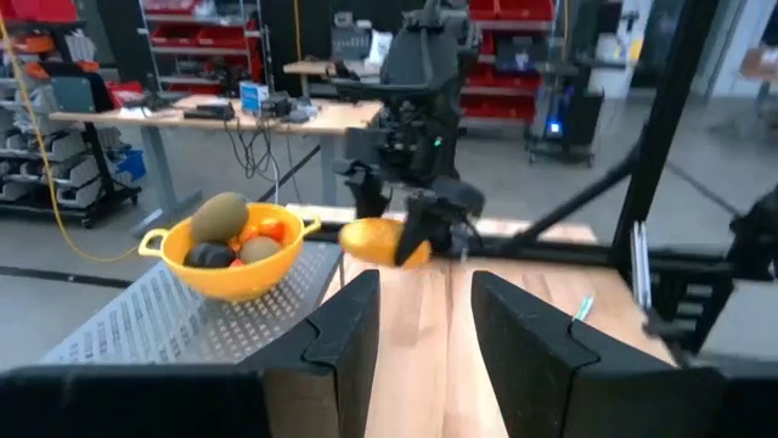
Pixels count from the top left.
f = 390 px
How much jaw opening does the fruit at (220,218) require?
around 6.0 cm

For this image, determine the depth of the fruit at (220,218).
around 45.4 cm

